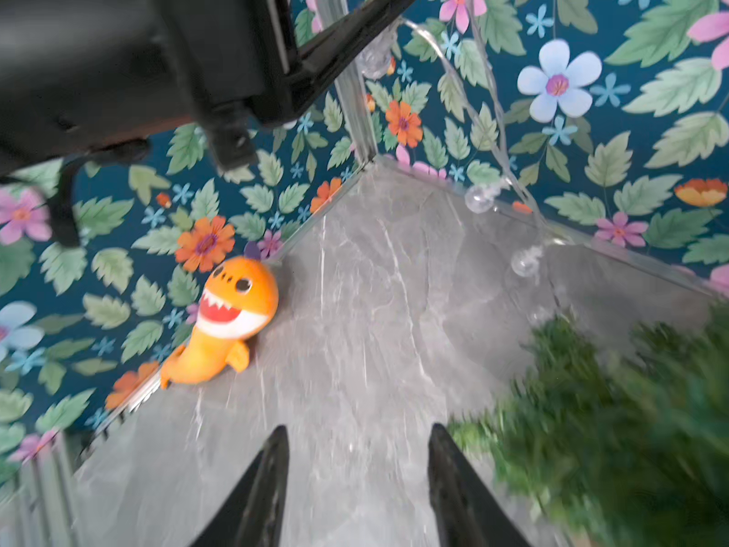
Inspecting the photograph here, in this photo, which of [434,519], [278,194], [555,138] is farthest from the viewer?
[278,194]

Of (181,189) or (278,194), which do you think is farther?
(278,194)

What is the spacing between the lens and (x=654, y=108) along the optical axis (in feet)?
1.054

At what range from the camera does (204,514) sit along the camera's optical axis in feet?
1.230

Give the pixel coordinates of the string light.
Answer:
(480, 199)

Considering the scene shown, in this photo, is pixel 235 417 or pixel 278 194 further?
pixel 278 194

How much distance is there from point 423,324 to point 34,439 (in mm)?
620

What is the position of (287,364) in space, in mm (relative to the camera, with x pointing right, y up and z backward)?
(-116, -126, -455)

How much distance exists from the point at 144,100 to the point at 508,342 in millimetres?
428

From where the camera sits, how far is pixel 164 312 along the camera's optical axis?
1.720ft

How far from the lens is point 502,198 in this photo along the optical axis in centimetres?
52.8

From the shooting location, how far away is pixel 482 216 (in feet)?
1.706

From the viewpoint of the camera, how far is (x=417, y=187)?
0.589 metres

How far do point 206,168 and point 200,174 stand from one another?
0.013m

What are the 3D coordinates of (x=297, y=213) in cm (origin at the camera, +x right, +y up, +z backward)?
(-14.5, 12.2, -65.2)

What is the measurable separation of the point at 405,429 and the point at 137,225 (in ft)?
1.508

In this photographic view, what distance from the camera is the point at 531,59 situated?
36.4cm

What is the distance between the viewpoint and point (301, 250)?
0.568 m
